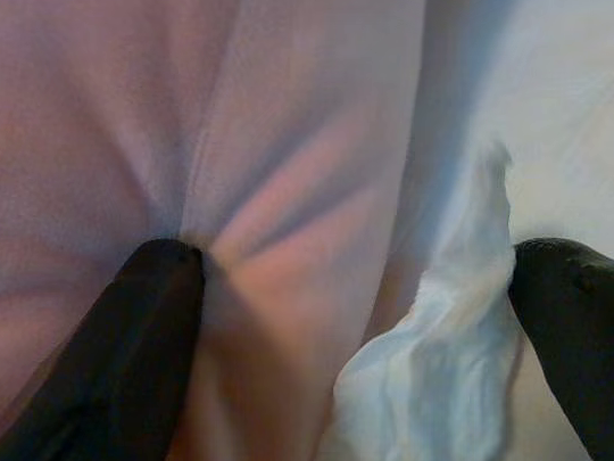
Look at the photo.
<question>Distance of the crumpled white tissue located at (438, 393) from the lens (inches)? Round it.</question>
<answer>~3 inches</answer>
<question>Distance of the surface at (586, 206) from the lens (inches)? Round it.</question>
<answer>~4 inches</answer>
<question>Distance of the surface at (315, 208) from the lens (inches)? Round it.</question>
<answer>~4 inches</answer>
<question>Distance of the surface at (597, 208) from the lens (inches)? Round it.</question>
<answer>~4 inches</answer>
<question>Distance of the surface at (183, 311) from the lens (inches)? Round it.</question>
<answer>~3 inches</answer>
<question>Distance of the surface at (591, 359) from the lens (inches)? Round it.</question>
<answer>~3 inches</answer>
